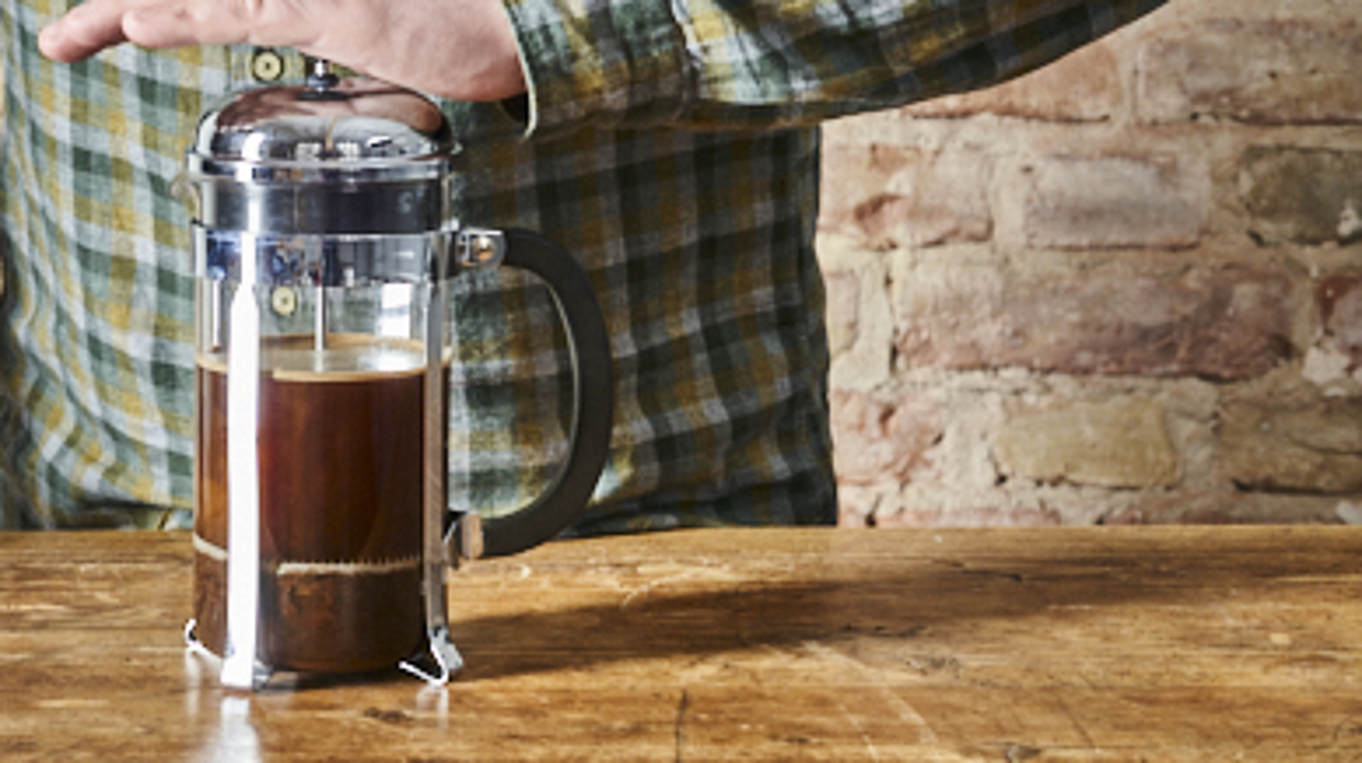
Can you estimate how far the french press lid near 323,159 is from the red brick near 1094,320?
38.8 inches

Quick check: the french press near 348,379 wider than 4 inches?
Yep

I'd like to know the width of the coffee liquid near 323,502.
3.2 inches

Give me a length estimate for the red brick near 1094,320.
9.5 inches

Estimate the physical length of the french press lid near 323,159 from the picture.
3.7 inches

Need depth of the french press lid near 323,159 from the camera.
44.3 inches

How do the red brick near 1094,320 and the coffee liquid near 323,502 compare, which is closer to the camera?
The coffee liquid

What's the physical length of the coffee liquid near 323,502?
4.7 inches

